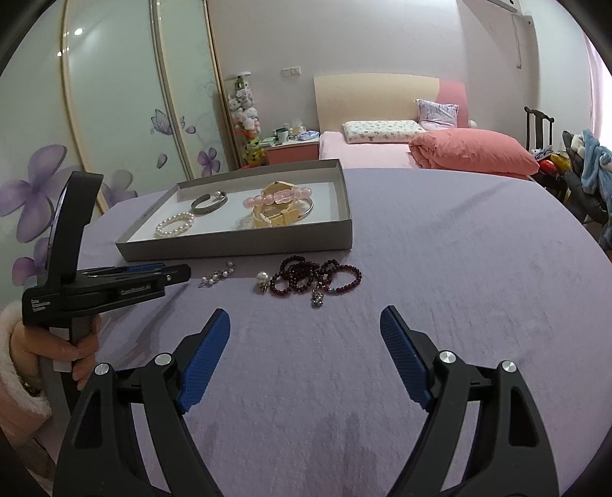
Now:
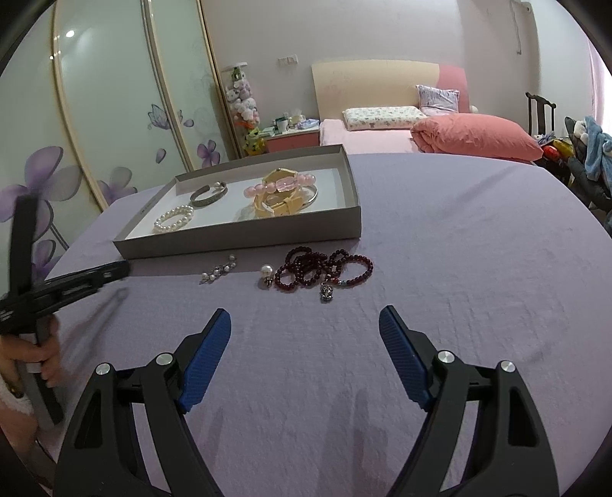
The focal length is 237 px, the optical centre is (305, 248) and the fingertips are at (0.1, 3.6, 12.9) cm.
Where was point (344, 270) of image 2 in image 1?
[334, 279]
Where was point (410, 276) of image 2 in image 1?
[397, 286]
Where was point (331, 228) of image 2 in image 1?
[324, 239]
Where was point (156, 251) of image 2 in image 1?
[157, 254]
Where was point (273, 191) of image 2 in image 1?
[271, 203]
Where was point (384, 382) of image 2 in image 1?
[368, 383]
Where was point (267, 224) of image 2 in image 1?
[264, 234]
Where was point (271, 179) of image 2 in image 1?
[269, 191]
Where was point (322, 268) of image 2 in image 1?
[314, 276]
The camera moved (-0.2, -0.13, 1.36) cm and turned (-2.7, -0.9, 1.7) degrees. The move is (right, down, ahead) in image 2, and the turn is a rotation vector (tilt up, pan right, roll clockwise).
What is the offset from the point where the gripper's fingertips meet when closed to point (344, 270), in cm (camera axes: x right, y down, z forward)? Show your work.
In image 1: (334, 279)
Lens distortion: small
With the camera's turn undone = (334, 279) rotated by (2.7, 0.9, -1.7) degrees = (338, 267)
Shift in x = 338 - 344 = -6 px, too small to triangulate
Depth by eye ≈ 19.5 cm
Right of the camera = (x - centre x) × depth / focal length = (344 - 305) × 19.5 / 237 = 3.2 cm
Down from the camera = (y - centre y) × depth / focal length = (270 - 248) × 19.5 / 237 = 1.8 cm
Offset = (right, down, depth) - fingertips = (3.2, 1.8, 19.5) - (0.1, 3.6, 12.9) = (3.1, -1.8, 6.6) cm
Between the fingers? no
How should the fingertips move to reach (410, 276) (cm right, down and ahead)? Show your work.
In image 1: (397, 286)
Lens distortion: small
With the camera's turn undone = (397, 286) rotated by (2.7, 0.9, -1.7) degrees = (402, 272)
Shift in x = 402 - 410 = -8 px, too small to triangulate
Depth by eye ≈ 17.7 cm
Right of the camera ≈ 8.5 cm
Down from the camera ≈ 2.3 cm
Offset = (right, down, depth) - fingertips = (8.5, 2.3, 17.7) - (0.1, 3.6, 12.9) = (8.4, -1.3, 4.8) cm
Between the fingers? no
